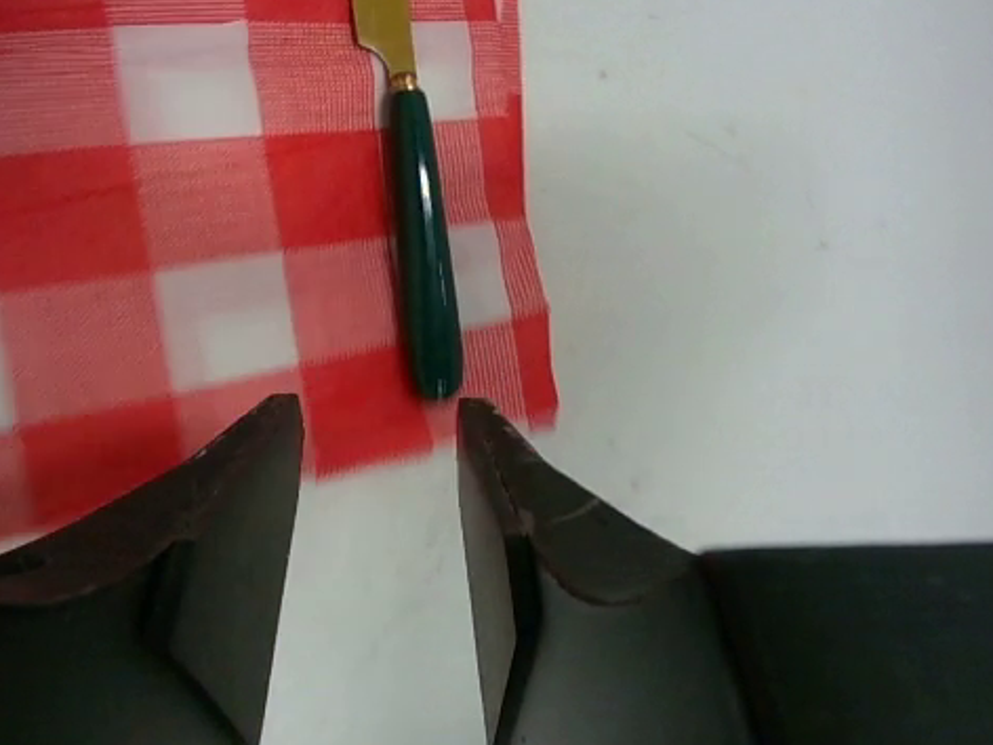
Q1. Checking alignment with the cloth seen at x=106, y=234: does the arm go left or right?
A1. Left.

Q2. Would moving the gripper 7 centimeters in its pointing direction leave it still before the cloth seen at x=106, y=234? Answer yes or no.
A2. No.

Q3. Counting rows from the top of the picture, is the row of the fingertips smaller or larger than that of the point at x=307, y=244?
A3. Larger.

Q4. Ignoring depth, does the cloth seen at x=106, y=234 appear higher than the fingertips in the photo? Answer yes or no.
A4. Yes.

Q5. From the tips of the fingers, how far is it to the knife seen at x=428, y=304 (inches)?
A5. Approximately 2.5 inches.

